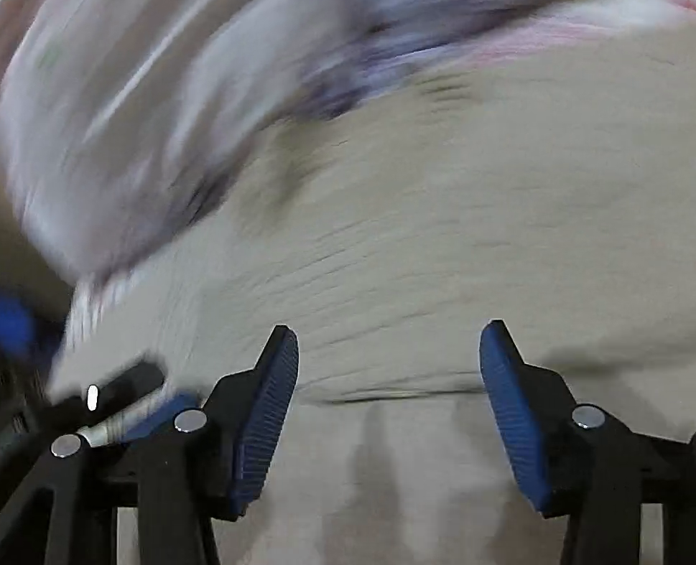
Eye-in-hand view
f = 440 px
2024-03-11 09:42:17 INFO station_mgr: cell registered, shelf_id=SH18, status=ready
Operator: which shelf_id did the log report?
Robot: SH18
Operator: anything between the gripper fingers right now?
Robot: no, nothing gripped
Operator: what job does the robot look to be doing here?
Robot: likely handling or tidying fabric
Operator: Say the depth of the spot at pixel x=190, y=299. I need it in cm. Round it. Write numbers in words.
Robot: Thirty-five centimetres
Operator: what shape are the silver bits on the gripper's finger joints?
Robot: round
